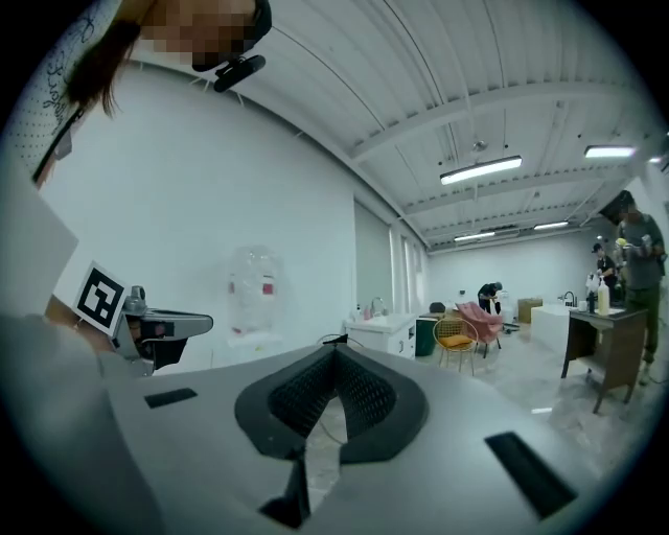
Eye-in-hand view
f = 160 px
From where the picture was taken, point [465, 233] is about 3.6m away.
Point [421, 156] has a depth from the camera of 1.7m.
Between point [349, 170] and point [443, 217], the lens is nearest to point [349, 170].
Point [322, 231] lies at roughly 1.5m from the camera.
